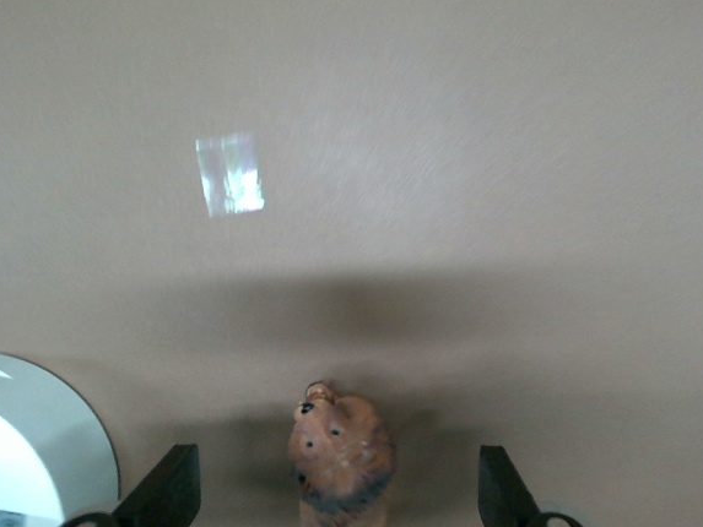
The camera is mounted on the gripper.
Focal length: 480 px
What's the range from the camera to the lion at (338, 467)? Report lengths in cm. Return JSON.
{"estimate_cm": 13.5}
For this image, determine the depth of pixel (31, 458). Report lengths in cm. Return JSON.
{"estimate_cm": 17.2}
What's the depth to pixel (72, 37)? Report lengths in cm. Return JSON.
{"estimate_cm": 19.4}
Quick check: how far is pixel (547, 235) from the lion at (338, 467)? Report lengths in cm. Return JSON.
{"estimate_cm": 12.4}
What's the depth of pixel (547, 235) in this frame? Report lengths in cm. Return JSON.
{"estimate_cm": 19.3}
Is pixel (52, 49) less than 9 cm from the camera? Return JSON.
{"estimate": false}
